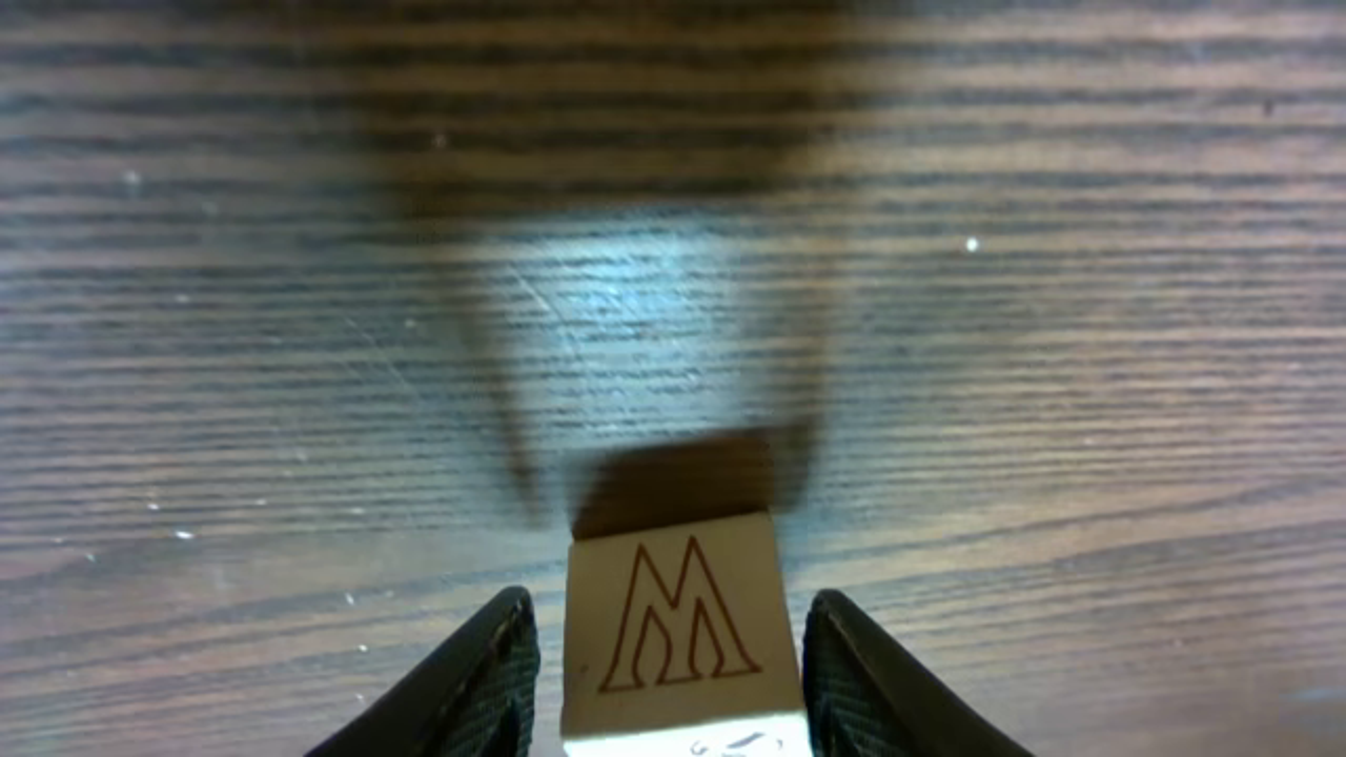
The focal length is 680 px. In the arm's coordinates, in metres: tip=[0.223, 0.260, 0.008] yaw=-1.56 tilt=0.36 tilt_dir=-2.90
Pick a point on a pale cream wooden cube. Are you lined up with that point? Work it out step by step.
Pale cream wooden cube: at (680, 640)
Going straight down, the gripper lands at: (665, 626)
Gap right in the picture ~ 0.002 m
Gap up in the picture ~ 0.004 m
Picture right, in the arm's axes = (cos(yaw), sin(yaw)) = (cos(-1.56), sin(-1.56)) = (0.011, -1.000)
Picture up, in the arm's axes = (-sin(yaw), cos(yaw)) = (1.000, 0.011)
Move = gap right * picture right + gap up * picture up = 0.002 * (0.011, -1.000) + 0.004 * (1.000, 0.011) = (0.004, -0.002) m
Goal = tip + move = (0.223, 0.260) + (0.004, -0.002) = (0.227, 0.258) m
Distance to move = sqrt(0.004**2 + (-0.002)**2) = 0.004 m
Lined up (within 0.02 m)? 0.004 < 0.02, so yes
